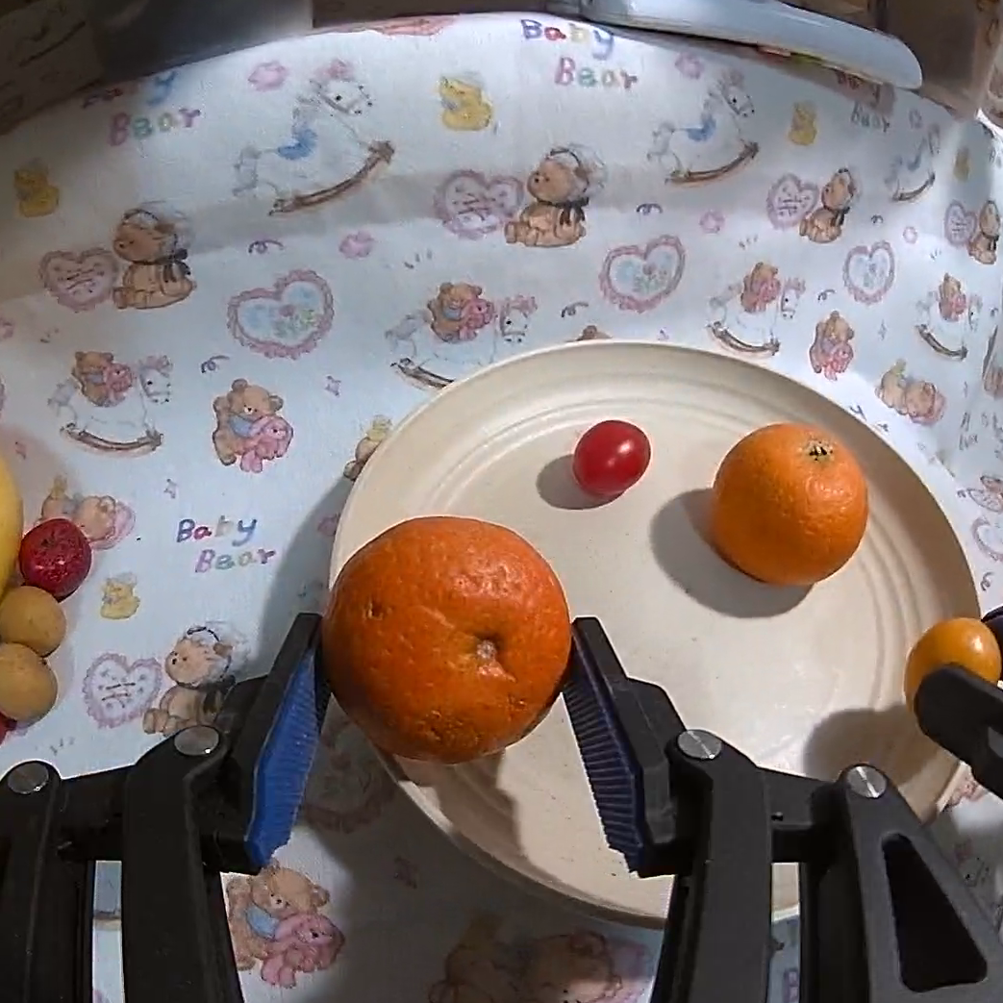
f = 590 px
Operator: What does the dimpled orange at (x=446, y=631) measure across, in mm? Just the number.
Robot: 45
Operator: Who's closer to the camera, the cream plate or the red fruit at (x=57, y=553)?
Robot: cream plate
